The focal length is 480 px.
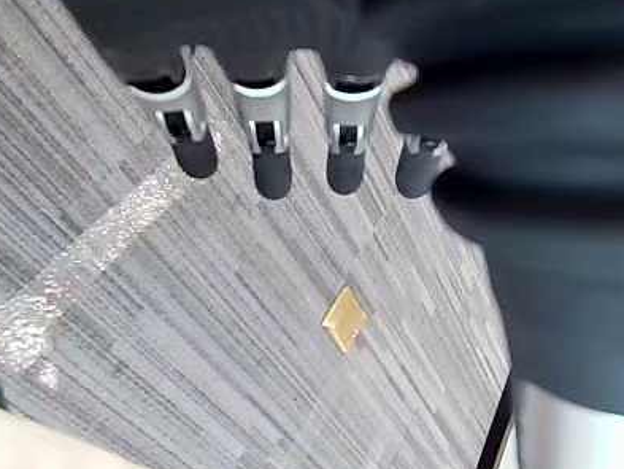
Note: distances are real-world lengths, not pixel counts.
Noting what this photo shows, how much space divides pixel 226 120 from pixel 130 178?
190 mm

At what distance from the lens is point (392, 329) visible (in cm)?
111.0

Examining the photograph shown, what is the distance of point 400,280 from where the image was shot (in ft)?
3.73

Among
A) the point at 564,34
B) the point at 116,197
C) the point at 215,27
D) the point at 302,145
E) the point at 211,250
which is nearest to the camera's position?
the point at 564,34

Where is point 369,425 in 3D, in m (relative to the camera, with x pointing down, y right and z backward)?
(0.425, 0.128, -1.052)

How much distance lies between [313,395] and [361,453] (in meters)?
0.22

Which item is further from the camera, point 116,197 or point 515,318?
point 116,197

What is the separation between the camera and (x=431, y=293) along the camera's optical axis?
48.54 inches

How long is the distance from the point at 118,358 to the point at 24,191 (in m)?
0.25

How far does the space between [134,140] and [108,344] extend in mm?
280

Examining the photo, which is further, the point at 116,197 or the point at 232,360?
the point at 232,360

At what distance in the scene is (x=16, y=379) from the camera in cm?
57.3

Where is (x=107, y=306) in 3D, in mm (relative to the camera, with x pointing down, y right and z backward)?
(97, -275, -650)

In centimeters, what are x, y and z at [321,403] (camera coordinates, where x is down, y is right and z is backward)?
(33.5, 2.0, -94.2)

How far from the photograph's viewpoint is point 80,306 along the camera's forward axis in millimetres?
626

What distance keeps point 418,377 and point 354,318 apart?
309 mm

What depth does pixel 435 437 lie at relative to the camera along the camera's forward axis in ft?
4.11

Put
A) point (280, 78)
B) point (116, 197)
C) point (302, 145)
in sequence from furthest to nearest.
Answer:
point (302, 145), point (116, 197), point (280, 78)

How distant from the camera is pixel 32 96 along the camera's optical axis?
585 mm

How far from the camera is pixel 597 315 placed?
52mm

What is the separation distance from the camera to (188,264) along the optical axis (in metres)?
0.74

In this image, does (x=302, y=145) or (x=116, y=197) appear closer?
(x=116, y=197)

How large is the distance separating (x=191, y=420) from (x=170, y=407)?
45mm
